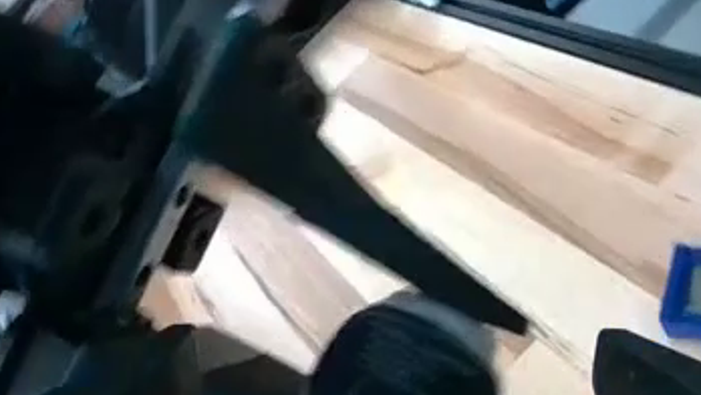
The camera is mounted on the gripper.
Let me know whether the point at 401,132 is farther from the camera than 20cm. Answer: Yes
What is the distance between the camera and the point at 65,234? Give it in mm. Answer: ~120mm
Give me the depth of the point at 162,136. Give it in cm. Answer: ~14cm
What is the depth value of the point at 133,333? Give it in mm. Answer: ~142mm
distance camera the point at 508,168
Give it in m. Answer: ~0.36m
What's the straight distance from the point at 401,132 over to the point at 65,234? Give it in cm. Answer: ~33cm
